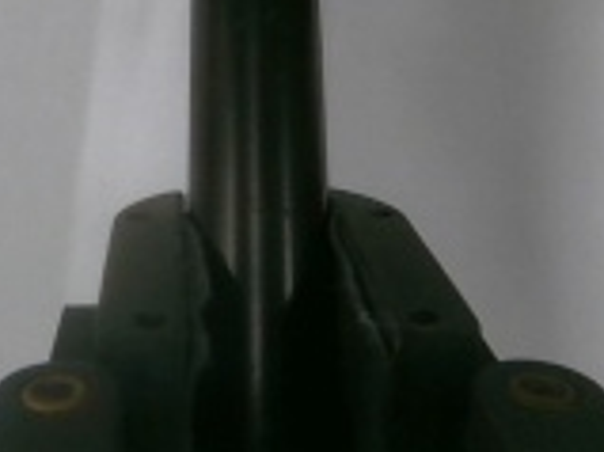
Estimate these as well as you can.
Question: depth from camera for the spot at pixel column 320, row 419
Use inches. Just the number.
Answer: 3.5

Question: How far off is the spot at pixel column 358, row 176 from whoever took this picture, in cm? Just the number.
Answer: 16.1

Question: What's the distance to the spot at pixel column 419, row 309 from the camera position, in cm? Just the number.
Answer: 7.8

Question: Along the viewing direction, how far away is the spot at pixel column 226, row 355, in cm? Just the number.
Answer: 8.8

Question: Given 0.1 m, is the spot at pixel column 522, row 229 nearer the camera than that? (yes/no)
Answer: no

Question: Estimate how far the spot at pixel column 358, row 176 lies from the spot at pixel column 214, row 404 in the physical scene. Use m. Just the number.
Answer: 0.082

